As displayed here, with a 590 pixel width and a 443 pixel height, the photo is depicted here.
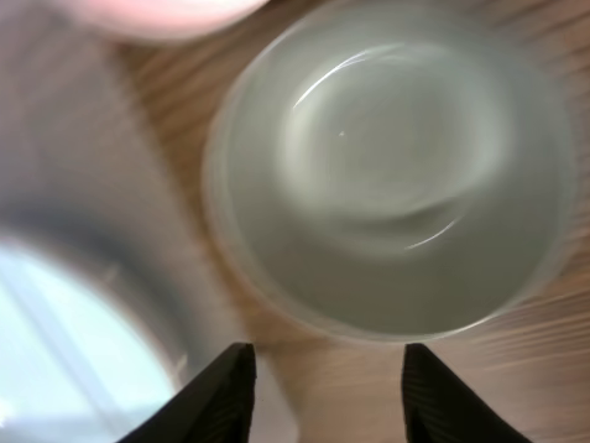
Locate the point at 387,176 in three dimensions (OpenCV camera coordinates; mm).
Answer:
(41, -20, 176)

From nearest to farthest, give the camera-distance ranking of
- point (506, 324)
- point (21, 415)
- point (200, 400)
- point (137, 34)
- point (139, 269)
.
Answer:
point (200, 400), point (137, 34), point (506, 324), point (139, 269), point (21, 415)

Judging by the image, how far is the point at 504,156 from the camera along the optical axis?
16.1cm

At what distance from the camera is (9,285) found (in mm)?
230

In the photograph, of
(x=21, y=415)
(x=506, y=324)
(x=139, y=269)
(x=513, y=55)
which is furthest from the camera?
(x=21, y=415)

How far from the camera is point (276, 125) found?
0.177 meters

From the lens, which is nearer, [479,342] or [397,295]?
[397,295]

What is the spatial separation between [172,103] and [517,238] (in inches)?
6.54

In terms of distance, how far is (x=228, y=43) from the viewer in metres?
0.167

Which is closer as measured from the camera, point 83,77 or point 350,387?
point 83,77

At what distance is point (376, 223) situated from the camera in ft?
0.611

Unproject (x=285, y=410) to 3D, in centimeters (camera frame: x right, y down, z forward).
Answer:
(-0.6, 11.9, 25.3)

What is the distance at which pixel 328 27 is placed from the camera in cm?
15.6

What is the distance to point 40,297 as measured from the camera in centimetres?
23.0

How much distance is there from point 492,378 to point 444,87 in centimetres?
15.5

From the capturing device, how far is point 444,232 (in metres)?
0.180

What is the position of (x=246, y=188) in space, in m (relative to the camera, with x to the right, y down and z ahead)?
(-0.023, -0.016, 0.194)

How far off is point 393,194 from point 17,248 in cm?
19.8

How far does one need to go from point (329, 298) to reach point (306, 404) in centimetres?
10.2

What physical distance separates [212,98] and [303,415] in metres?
0.195

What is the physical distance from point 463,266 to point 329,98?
0.093 metres

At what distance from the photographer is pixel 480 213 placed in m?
0.173
